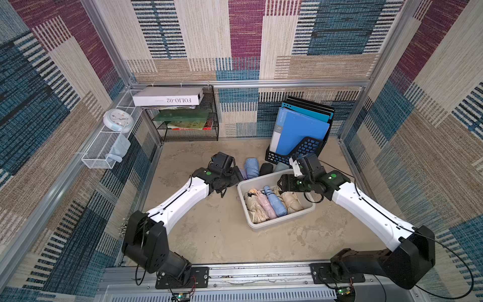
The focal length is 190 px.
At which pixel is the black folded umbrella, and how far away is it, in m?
(266, 168), 1.063 m
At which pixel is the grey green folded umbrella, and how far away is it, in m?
(280, 166), 1.051 m
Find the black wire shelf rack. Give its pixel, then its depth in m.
(198, 122), 1.038 m
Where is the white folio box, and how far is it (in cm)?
(149, 96), 81.2 cm
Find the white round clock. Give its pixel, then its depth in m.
(121, 120), 0.770 m
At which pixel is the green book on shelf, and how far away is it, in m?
(163, 115), 0.994 m
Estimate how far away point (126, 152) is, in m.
0.73
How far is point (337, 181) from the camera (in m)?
0.56
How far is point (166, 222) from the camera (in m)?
0.45
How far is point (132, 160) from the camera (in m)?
0.97
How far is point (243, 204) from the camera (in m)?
0.79
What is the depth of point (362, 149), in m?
1.07
